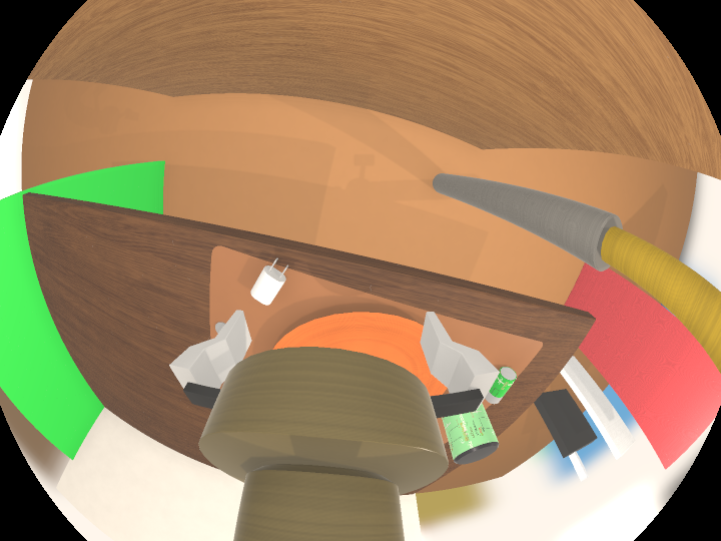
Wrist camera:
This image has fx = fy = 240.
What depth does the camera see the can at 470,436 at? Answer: ~262mm
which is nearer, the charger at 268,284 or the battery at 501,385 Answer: The charger
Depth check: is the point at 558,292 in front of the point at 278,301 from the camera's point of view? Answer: No
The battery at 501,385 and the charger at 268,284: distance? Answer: ~360mm
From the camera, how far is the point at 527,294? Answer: ~1189mm
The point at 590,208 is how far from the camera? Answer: ~233mm
